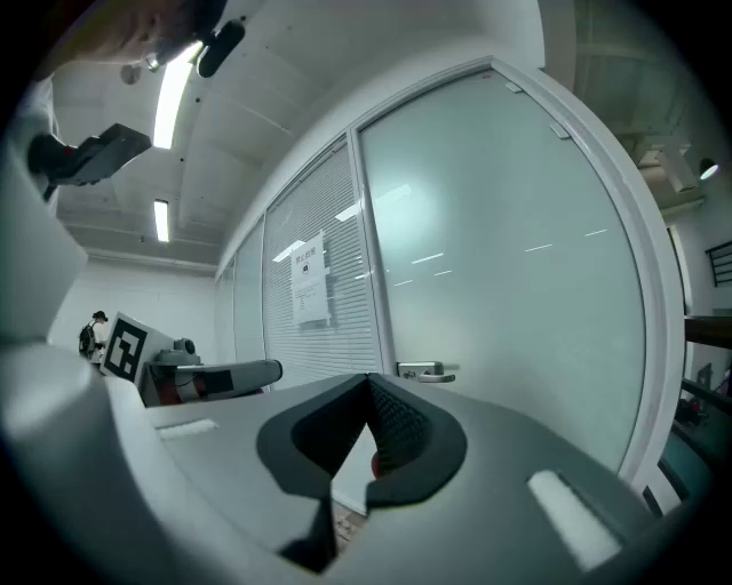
Which one is closer up, the point near (x=426, y=371) or the spot at pixel (x=217, y=280)?

point near (x=426, y=371)

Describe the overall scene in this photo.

A fisheye view looks past a grey gripper with dark jaws toward a frosted glass door in a pale frame. Beside the door is a glass panel with blinds and a white paper notice. A person wearing a backpack stands in the background on the left, under a white ceiling with bright strip lights.

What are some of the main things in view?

Frosted door, window blinds, posted sign, ceiling lights, gripper, person

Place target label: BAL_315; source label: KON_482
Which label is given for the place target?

BAL_315

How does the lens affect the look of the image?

It gives strong fisheye distortion, with curved lines and dark corners.

